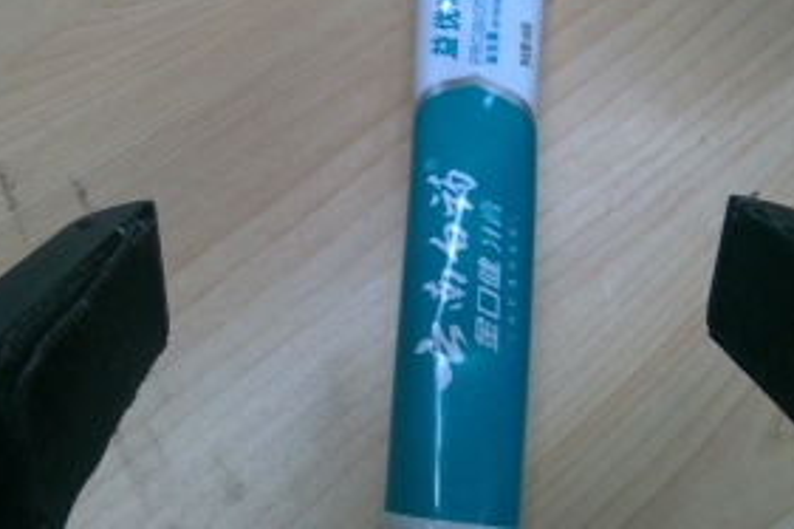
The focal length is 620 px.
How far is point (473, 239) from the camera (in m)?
0.150
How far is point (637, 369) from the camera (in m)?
0.156
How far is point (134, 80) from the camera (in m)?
0.209
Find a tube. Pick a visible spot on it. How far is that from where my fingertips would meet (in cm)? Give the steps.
Where the fingertips would meet: at (425, 230), depth ≈ 11.4 cm
Tube: at (473, 261), depth ≈ 14.7 cm
Ahead = object depth - fingertip depth = 14.7 - 11.4 = 3.3 cm
Right of the fingertips ≈ 1.4 cm
Down from the fingertips ≈ 1.0 cm
Total distance = √(ahead² + right² + down²) = √(3.3² + 1.4² + 1.0²) = 3.7 cm
